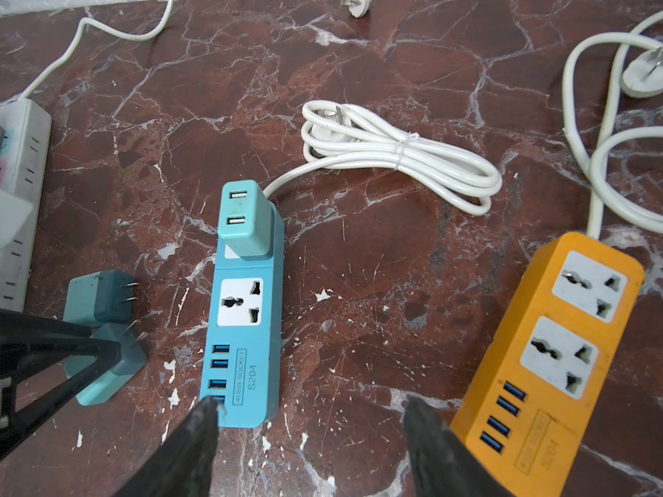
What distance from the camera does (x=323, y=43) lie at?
0.340 meters

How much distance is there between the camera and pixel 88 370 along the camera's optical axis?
182mm

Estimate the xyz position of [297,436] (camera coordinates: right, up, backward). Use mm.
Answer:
(-26, -129, -203)

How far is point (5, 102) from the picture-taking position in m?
0.356

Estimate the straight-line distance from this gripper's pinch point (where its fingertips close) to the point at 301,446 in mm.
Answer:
135

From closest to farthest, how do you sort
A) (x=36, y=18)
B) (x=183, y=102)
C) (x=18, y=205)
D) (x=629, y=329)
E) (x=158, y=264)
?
(x=18, y=205) < (x=629, y=329) < (x=158, y=264) < (x=183, y=102) < (x=36, y=18)

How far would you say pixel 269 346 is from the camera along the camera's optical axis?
0.645ft

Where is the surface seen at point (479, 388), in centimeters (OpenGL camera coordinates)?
(9.6, -8.6, -19.3)

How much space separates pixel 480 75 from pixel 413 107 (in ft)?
0.249

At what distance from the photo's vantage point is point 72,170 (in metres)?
0.305

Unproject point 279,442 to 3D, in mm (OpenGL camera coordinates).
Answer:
(-39, -133, -202)

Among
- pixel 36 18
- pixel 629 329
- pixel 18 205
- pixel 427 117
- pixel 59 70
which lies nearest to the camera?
pixel 18 205

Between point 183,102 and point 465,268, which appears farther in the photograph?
point 183,102

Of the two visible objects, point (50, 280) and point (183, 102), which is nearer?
point (50, 280)

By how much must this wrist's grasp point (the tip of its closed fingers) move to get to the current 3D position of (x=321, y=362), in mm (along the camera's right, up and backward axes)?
(-1, -32, -125)

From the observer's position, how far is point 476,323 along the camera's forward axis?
8.77 inches

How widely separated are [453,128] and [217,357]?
285mm

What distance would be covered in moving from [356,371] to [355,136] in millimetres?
184

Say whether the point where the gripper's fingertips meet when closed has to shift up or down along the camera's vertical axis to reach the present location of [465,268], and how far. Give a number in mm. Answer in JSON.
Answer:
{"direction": "up", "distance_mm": 36}

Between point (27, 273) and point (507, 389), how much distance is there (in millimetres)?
430

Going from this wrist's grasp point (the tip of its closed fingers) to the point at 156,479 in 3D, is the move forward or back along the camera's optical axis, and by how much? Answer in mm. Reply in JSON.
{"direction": "back", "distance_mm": 36}

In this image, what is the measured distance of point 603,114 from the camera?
27.7 cm

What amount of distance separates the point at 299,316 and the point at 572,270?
0.638ft

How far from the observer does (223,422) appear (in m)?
0.181

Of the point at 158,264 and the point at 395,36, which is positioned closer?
the point at 158,264

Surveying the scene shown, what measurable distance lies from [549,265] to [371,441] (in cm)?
16.7

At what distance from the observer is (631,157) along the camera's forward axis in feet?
0.855
